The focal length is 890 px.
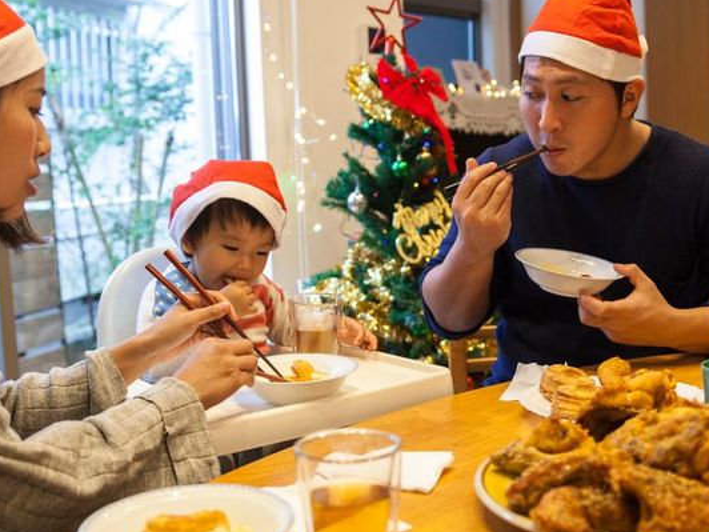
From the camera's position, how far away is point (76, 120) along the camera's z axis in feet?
10.8

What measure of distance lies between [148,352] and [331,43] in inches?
99.5

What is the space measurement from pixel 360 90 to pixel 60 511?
7.71 feet

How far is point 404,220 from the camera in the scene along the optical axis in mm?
3101

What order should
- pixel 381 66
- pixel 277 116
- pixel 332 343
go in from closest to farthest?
pixel 332 343 < pixel 381 66 < pixel 277 116

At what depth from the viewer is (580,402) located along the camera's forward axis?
1.24 meters

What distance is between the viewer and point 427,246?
3081 millimetres

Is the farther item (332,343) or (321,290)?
(321,290)

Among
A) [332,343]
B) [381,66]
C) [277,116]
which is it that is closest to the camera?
[332,343]

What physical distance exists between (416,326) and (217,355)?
1828 millimetres

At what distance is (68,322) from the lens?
3.38 m

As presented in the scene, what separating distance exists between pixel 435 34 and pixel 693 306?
3531 mm

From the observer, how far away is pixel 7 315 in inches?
120

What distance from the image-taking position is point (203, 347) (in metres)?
1.39

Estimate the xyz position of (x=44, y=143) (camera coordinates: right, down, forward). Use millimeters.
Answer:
(-438, -173, 1269)

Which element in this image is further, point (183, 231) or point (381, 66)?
point (381, 66)

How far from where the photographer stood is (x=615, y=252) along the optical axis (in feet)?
6.29

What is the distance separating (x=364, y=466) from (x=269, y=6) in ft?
10.2

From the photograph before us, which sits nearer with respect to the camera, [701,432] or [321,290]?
[701,432]

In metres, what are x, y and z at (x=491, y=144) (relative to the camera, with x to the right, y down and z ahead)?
(0.57, -0.51, 3.69)

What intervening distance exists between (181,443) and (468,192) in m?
0.81

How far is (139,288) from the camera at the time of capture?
2176mm

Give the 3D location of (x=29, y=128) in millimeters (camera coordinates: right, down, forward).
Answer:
(-434, -184, 1202)
